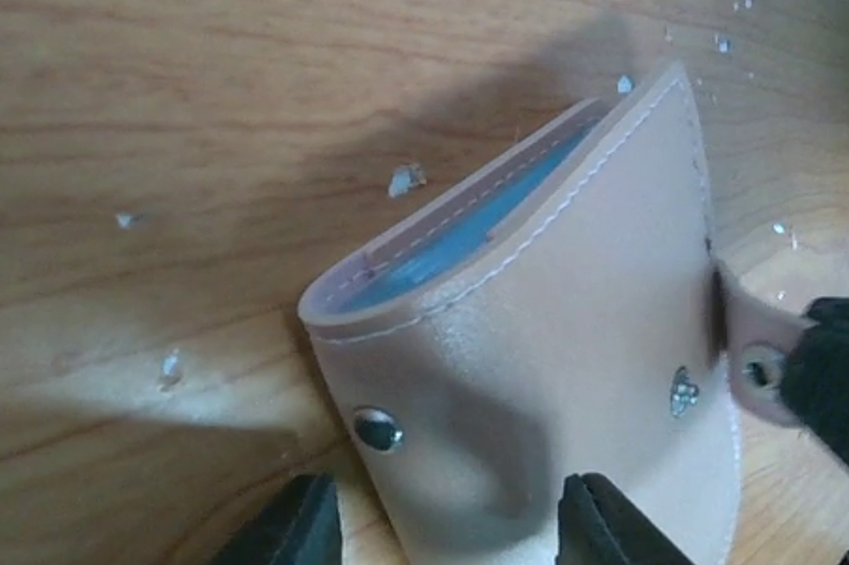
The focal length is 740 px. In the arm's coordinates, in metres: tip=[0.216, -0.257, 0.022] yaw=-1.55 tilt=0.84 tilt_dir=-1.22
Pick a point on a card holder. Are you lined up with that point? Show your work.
Card holder: at (523, 338)
Going straight down, the gripper lands at: (441, 518)
Offset right in the picture: about 0.008 m
Offset up in the picture: about 0.024 m
Picture right, in the arm's axes = (cos(yaw), sin(yaw)) = (cos(-1.55), sin(-1.55)) = (0.021, -1.000)
Picture up, in the arm's axes = (-sin(yaw), cos(yaw)) = (1.000, 0.021)
Move = offset right * picture right + offset up * picture up = 0.008 * (0.021, -1.000) + 0.024 * (1.000, 0.021) = (0.024, -0.007) m
New position = tip + move = (0.216, -0.257) + (0.024, -0.007) = (0.240, -0.264) m
Distance to move = sqrt(0.024^2 + (-0.007)^2) = 0.025 m
Lined up (within 0.02 m)? 0.025 >= 0.02, so no
